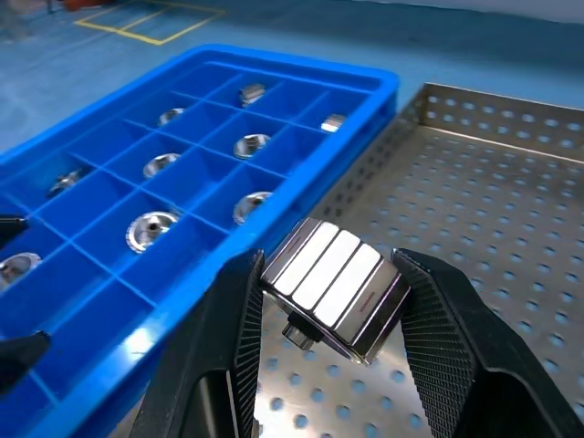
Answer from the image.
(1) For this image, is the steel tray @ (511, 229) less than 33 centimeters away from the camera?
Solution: yes
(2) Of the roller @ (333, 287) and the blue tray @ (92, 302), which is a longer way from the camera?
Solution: The blue tray, it's more distant.
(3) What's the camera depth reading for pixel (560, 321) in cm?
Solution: 20.9 centimeters.
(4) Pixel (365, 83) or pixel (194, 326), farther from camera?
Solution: I think pixel (365, 83).
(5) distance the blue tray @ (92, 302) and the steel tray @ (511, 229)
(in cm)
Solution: My estimate is 28.3 centimeters.
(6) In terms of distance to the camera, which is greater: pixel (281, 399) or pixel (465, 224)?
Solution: Pixel (465, 224) is the farther one.
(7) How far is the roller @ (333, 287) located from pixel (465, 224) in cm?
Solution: Roughly 22.1 centimeters in a straight line.
